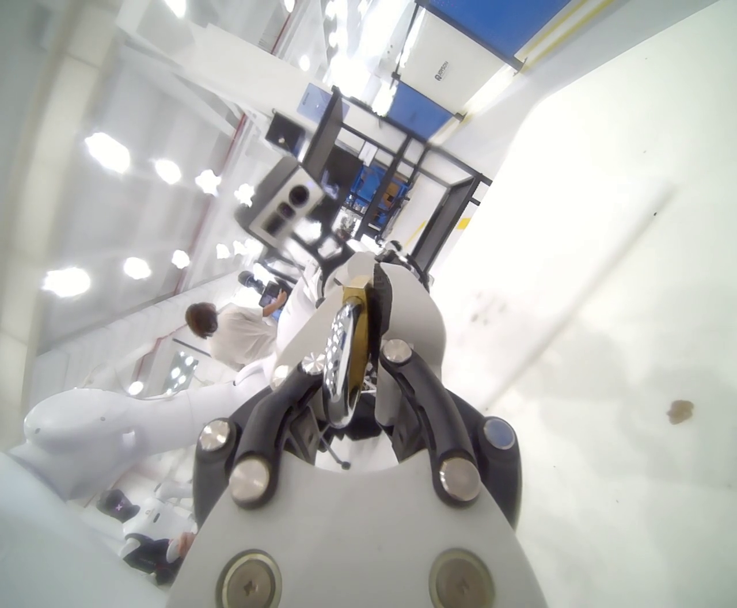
Prompt: What is the distance between the camera and the surface at <573, 506>?
Response: 0.168 m

Prompt: Distance of the surface at <161, 502> from the lens?
Response: 1.639 m

Prompt: Give me the depth of the surface at <227, 133>.
Response: 4.411 m

Prompt: Please give distance of the surface at <411, 460> from the surface at <303, 421>.
Response: 0.034 m

Prompt: Which sits in front relative to the camera, the surface at <411, 460> or the surface at <469, 261>?
Response: the surface at <411, 460>

Prompt: In this picture, how far from the camera is the surface at <303, 421>?
Response: 0.083 m

